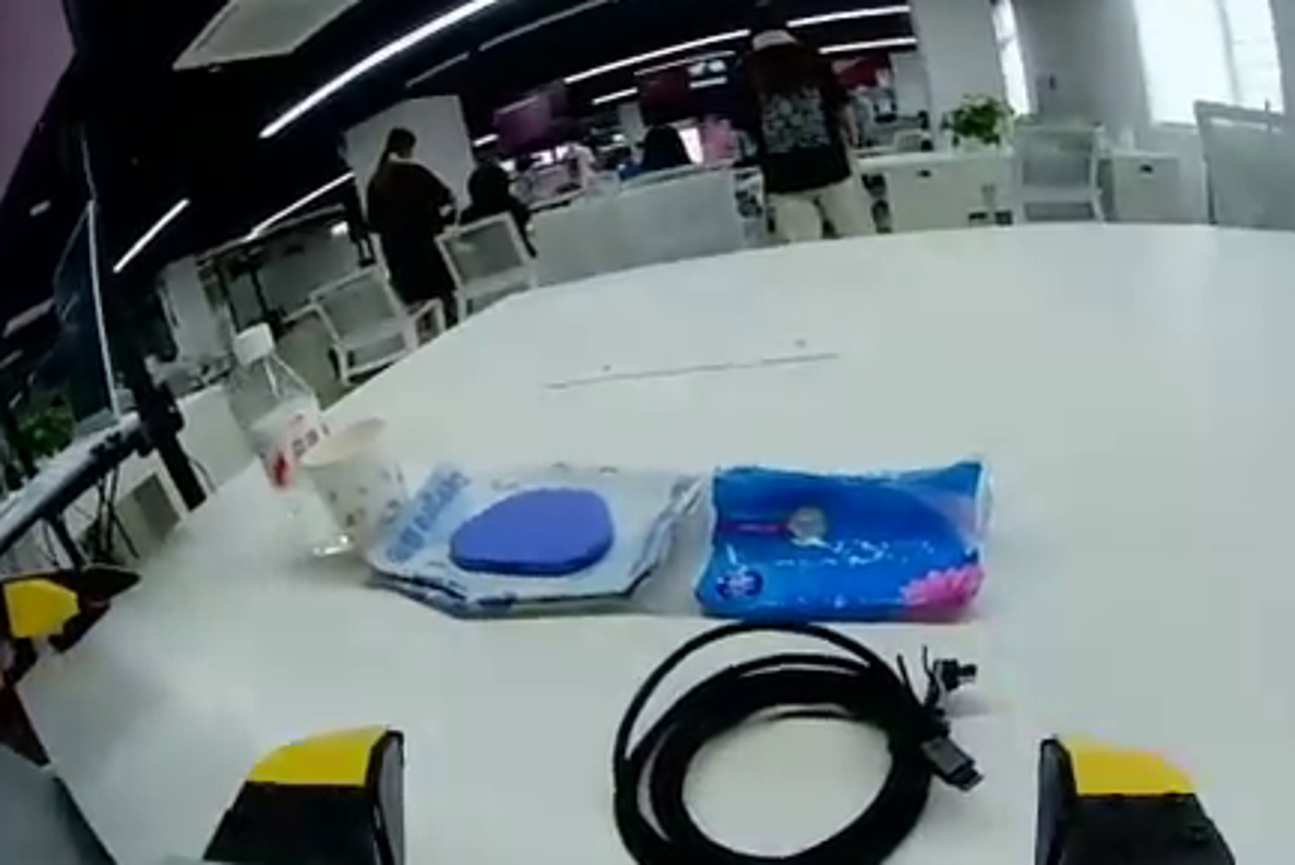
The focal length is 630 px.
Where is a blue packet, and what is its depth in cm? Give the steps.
Position in the image: (841, 540)
Endpoints: (710, 541), (982, 541)
Apparent span = 982 - 710 = 272 px
Physical span ≈ 12.9 cm
Depth = focal length · physical span / apparent span = 630 · 12.9 / 272 = 29.9 cm
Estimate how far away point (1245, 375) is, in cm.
35.5
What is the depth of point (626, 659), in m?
0.27
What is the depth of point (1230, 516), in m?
0.24
